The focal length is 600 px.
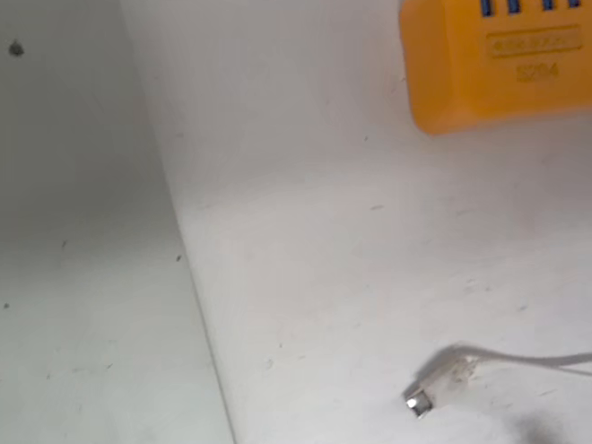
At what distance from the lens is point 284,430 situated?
0.210m

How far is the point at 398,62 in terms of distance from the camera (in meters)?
0.223

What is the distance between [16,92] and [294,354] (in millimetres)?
122

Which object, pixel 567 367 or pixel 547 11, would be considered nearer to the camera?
pixel 547 11

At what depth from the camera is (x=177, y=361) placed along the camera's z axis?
0.621ft

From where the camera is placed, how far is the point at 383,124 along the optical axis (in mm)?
222

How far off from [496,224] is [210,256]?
10.7cm

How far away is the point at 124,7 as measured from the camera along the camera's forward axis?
0.646 ft

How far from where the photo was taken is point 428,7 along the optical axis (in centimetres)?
20.5

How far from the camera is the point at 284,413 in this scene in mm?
210

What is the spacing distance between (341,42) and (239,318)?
9.9 cm

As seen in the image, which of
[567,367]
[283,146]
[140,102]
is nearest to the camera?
[140,102]

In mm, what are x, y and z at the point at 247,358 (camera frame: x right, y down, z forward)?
(-18, 44, 207)

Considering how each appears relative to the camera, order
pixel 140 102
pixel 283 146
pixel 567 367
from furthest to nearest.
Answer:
pixel 567 367, pixel 283 146, pixel 140 102

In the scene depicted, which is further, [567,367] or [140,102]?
[567,367]

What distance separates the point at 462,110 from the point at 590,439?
0.132 metres

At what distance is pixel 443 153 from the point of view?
0.745 feet

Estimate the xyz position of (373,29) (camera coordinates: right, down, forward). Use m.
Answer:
(0.027, -0.065, 0.221)

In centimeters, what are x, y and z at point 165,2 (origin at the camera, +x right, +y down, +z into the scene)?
(-4.5, -7.0, 20.2)

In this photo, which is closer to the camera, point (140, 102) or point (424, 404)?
point (140, 102)

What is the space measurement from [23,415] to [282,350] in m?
0.086

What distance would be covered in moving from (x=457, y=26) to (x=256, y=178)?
0.079 metres

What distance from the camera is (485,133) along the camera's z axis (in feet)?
0.760
